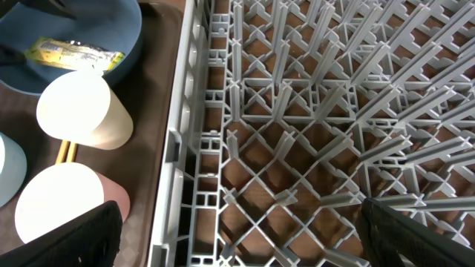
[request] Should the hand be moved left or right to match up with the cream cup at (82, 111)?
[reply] Left
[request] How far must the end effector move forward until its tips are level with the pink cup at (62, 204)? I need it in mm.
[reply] 91 millimetres
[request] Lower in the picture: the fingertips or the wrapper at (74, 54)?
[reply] The fingertips
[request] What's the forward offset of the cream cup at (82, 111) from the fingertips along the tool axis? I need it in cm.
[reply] 15.4 centimetres
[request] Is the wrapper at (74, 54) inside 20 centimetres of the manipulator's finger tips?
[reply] No
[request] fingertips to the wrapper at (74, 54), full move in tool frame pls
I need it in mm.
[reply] 220 millimetres left, 33 millimetres up, 266 millimetres forward
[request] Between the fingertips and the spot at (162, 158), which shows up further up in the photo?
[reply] The spot at (162, 158)
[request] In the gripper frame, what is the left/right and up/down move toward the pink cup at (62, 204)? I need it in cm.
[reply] 15.1 centimetres left, 7.3 centimetres down
